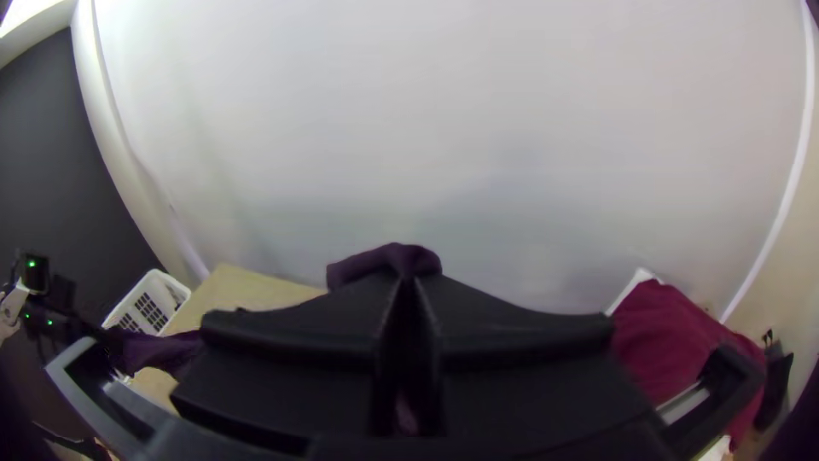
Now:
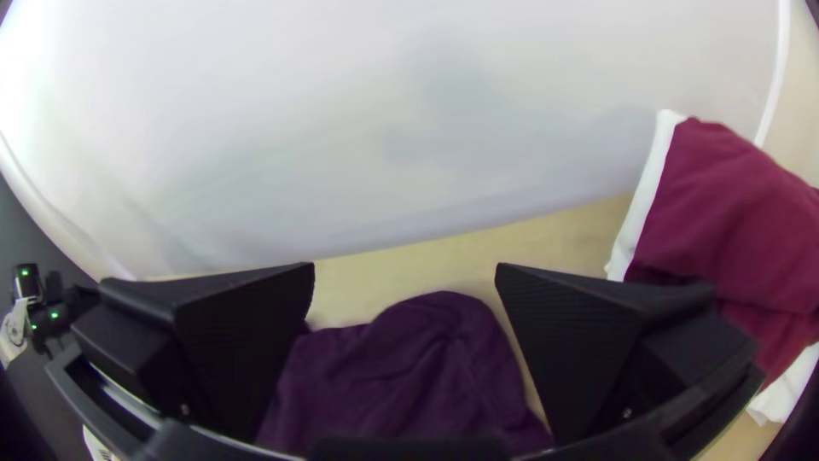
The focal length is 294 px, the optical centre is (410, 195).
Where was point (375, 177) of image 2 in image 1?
[456, 260]
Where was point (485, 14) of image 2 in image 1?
[554, 188]
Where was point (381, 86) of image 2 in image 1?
[482, 211]
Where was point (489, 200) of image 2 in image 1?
[522, 292]
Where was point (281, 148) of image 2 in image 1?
[401, 223]
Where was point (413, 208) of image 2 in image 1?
[471, 285]
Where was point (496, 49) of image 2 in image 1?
[554, 208]
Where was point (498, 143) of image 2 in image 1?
[538, 260]
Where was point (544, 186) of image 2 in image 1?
[560, 292]
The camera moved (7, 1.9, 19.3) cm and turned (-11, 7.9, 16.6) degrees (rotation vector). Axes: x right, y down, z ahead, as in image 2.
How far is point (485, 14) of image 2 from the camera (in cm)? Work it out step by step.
Match in image 1: (554, 188)
Lens distortion: too large to triangulate
Depth ~ 21.9 cm
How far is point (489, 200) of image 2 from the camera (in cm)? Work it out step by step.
Match in image 1: (522, 292)
Lens distortion: too large to triangulate
Depth ~ 38.3 cm
